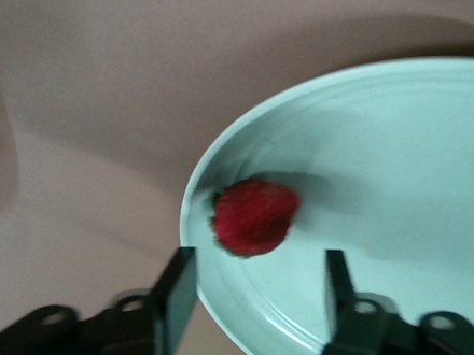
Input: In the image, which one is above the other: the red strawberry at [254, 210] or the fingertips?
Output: the red strawberry at [254, 210]
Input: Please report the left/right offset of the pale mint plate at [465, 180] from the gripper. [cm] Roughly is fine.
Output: right: 7
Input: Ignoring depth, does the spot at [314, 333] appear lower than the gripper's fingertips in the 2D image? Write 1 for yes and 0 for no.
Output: 1
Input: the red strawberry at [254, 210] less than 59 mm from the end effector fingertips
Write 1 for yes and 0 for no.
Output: 1
